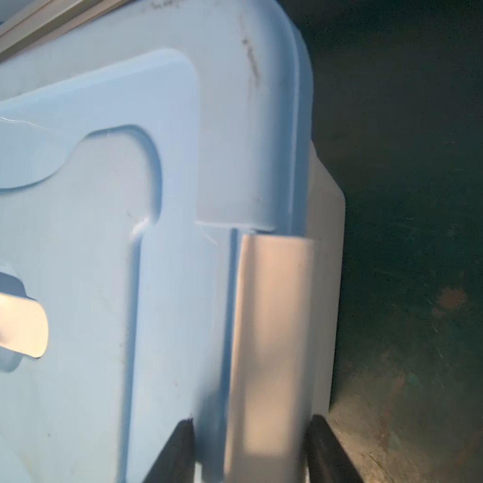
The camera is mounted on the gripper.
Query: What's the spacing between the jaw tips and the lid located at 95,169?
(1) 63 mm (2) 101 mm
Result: (2) 101 mm
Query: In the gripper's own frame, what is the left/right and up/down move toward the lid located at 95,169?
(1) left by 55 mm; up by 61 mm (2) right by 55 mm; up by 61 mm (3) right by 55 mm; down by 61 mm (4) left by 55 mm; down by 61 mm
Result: (1) left by 55 mm; up by 61 mm
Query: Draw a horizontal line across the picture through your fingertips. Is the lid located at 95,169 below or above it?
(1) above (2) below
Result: (1) above
